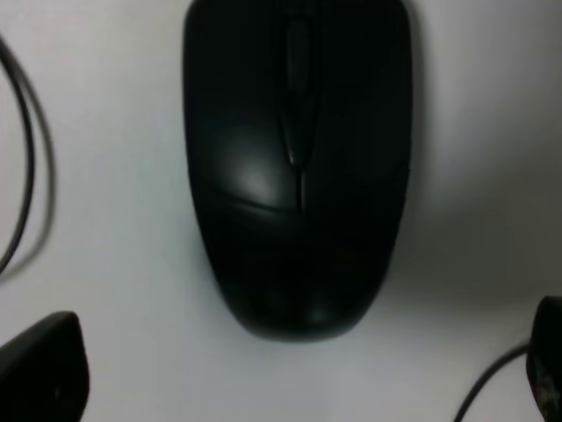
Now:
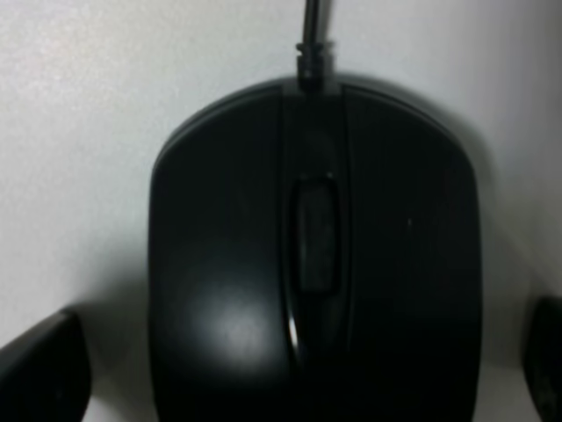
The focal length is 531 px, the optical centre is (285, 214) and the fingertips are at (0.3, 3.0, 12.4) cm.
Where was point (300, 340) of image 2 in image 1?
[290, 132]
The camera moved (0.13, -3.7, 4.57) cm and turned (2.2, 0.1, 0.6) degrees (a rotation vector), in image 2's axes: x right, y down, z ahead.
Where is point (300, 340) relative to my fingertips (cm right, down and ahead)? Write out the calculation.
Same point in image 1: (290, 132)
Lens distortion: small
With the camera's turn undone = (290, 132) rotated by (-2.2, -0.1, -0.6) degrees = (288, 153)
Shift in y = 153 - 340 = -187 px
Pixels from centre = 153 - 214 = -61 px
Depth = (focal length · move down - pixels from centre · move ahead) / shift = (531 · (-3.7) - (-61) · 4.57) / (-187) = (-1964.7 - (-278.77)) / (-187) = -1685.93 / (-187) = 9.0 cm
Right of the camera = (x - centre x) · depth / focal length = (300 - 285) · 9.0 / 531 = 0.3 cm
Down from the camera = (y - centre y) · depth / focal length = (340 - 214) · 9.0 / 531 = 2.1 cm
From the fingertips = (right, down, depth) - fingertips = (0.3, 2.1, 9.0) - (0.3, 3.0, 12.4) = (0.0, -0.9, -3.4) cm
Would the fingertips close on that exact spot? no
